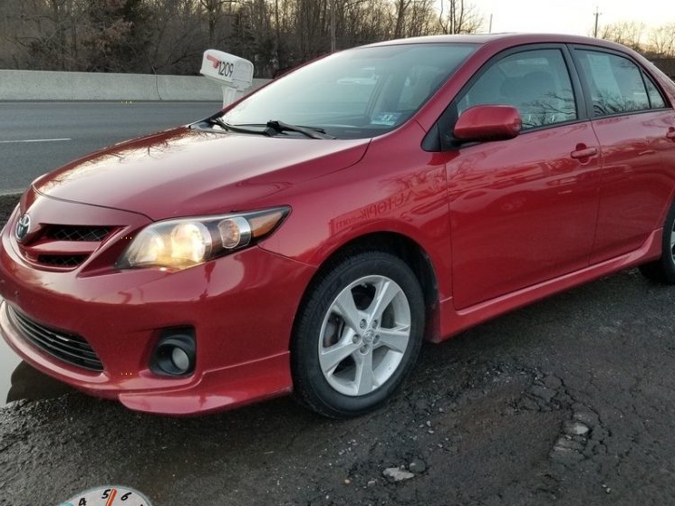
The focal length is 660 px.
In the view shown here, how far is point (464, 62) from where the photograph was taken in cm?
324

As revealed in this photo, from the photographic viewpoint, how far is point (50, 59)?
85.9ft

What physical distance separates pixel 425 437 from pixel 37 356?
1.59 metres

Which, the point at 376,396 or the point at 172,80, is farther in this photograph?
the point at 172,80

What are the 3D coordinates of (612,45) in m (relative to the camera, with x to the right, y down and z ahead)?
(1.78, -1.35, 4.14)

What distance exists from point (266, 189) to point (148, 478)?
1.14 metres

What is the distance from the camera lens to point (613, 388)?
3059mm

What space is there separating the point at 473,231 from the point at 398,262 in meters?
0.46

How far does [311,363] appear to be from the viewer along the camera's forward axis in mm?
2579

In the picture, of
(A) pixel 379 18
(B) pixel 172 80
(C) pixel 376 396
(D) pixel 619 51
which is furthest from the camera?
(A) pixel 379 18

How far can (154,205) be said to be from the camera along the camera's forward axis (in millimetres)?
2449

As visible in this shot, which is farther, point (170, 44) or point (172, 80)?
point (170, 44)

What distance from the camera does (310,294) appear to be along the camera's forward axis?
8.38 ft

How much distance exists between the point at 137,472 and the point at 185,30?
105 feet

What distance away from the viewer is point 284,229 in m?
2.44

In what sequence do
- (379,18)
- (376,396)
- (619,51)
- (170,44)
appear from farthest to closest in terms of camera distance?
1. (379,18)
2. (170,44)
3. (619,51)
4. (376,396)

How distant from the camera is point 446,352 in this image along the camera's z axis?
348cm

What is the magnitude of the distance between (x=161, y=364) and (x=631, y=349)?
8.17ft

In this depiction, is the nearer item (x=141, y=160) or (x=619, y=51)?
(x=141, y=160)

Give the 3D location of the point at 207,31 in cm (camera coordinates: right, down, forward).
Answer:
(-653, -1115, 3322)

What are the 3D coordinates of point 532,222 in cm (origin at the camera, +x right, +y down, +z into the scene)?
(100, -16, 330)

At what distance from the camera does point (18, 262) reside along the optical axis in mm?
2708

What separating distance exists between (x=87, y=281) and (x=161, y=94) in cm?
2339
